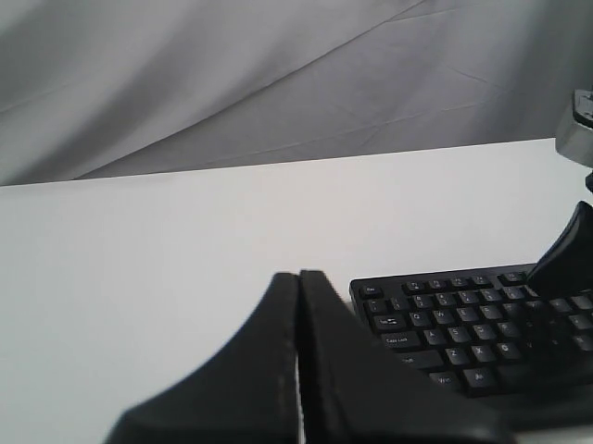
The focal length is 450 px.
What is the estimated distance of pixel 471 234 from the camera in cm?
48.5

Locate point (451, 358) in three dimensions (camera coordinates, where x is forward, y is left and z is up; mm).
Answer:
(321, -109, -110)

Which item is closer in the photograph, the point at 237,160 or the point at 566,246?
the point at 566,246

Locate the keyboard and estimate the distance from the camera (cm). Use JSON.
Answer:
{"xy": [445, 323], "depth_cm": 34.6}

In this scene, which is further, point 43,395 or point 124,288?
point 124,288

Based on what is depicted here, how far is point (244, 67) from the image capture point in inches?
35.70

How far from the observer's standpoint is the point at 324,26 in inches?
35.34

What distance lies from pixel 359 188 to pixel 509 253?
18.8 cm

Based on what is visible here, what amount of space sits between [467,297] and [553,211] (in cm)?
22.7

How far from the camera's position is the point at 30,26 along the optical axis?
2.538 ft

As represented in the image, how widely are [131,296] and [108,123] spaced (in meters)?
0.586

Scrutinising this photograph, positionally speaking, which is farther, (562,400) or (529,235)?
(529,235)

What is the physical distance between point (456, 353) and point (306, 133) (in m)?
0.745

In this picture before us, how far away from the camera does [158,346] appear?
1.209 ft

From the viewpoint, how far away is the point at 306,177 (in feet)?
1.977

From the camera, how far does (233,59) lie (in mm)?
896

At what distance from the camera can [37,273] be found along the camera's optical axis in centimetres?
45.7

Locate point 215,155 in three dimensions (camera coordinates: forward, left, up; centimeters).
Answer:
(100.6, 17.5, 10.1)
